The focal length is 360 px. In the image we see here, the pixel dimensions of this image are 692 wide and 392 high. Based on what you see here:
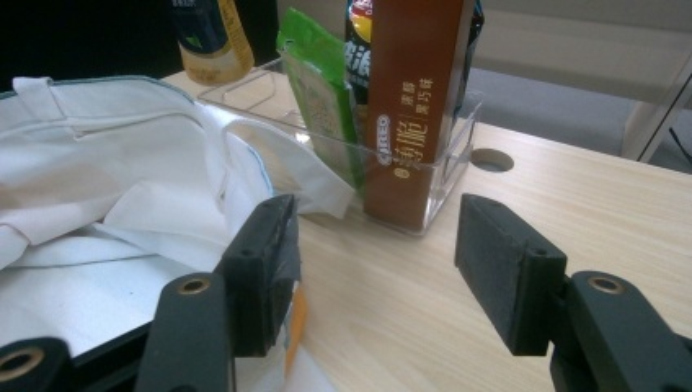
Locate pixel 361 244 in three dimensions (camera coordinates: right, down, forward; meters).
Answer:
(0.014, 0.041, 0.305)

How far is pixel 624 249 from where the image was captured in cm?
29.5

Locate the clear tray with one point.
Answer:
[444, 175]

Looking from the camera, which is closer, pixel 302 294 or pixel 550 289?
pixel 550 289

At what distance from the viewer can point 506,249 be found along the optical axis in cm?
7.7

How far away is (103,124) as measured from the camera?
0.818ft

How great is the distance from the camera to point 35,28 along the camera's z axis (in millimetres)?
968

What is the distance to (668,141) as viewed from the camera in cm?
148.6

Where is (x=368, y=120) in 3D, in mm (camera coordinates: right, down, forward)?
(17, -57, 263)

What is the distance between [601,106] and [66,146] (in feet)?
7.608

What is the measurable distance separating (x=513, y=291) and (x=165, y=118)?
0.767 feet

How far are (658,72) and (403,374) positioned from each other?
1481 millimetres

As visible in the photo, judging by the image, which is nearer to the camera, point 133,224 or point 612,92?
point 133,224

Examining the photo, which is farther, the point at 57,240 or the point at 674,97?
the point at 674,97

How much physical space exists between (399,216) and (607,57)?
1.356 metres

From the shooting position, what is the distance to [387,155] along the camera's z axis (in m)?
0.268

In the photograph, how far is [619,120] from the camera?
1783mm

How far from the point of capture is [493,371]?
21.9 cm
